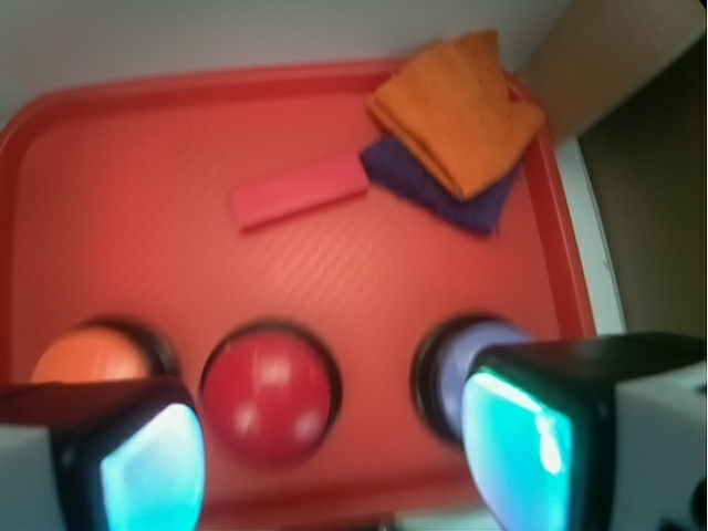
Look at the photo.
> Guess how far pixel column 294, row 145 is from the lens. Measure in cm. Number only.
25.5
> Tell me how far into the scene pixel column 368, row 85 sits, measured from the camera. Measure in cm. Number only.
26.0
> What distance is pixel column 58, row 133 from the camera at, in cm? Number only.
24.5
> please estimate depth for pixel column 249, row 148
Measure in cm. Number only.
25.2
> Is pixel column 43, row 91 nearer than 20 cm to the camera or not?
No
